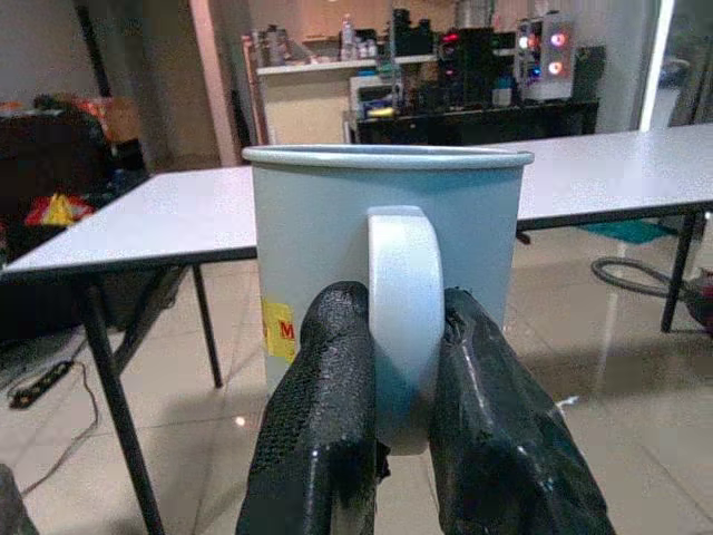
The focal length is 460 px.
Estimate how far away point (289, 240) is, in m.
0.11
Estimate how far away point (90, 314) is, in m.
0.73
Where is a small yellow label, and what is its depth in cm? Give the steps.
Location: (279, 329)
Opposite edges: (276, 303), (281, 356)
Apparent size = sqrt((281 - 276)^2 + (356 - 303)^2) = 53 px
Real size: about 1.5 cm
Distance = focal length * real size / apparent size = 460 * 1.5 / 53 = 13.0 cm
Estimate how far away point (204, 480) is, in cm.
105.3
